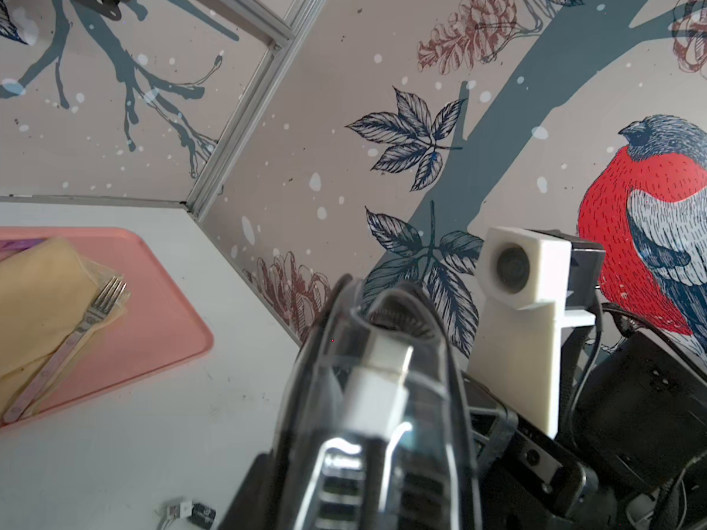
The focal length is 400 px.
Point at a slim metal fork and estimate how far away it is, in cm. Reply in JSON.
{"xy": [110, 293], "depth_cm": 54.8}
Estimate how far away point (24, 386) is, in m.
0.41
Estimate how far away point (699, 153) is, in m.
0.54
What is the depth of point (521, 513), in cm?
15.3
